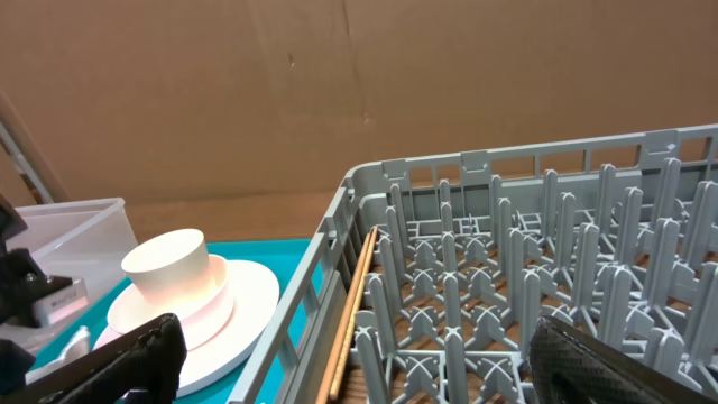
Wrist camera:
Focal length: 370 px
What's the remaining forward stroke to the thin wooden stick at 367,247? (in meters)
0.296 m
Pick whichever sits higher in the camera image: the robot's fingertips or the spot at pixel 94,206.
the spot at pixel 94,206
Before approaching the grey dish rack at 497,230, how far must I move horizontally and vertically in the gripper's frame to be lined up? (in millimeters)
right 150 mm and down 120 mm
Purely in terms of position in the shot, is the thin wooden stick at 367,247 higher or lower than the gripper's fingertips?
higher
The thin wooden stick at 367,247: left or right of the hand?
right
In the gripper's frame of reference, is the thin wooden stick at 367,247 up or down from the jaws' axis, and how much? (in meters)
down 0.158 m
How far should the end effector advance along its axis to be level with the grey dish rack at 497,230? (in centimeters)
27.0 cm
